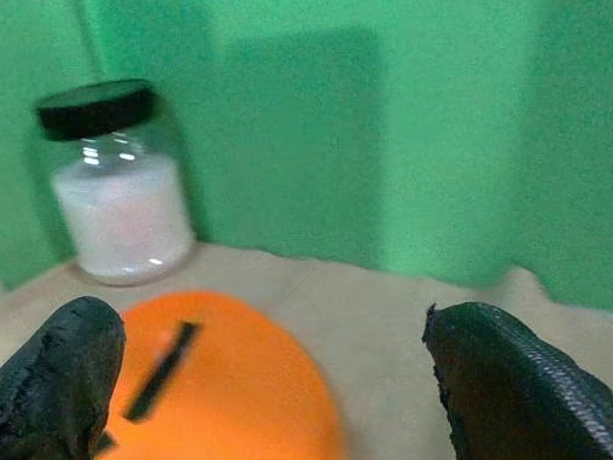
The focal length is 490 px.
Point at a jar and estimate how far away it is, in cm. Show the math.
Position in the image: (117, 190)
Edge pixels: (57, 196), (178, 170)
Size in the image = sqrt((178 - 57)^2 + (196 - 170)^2) = 124 px
Actual size: about 10.8 cm
Distance = focal length * actual size / size in the image = 490 * 10.8 / 124 = 42.7 cm
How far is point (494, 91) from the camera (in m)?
0.304
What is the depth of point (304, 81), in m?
0.367
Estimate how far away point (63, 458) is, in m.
0.069
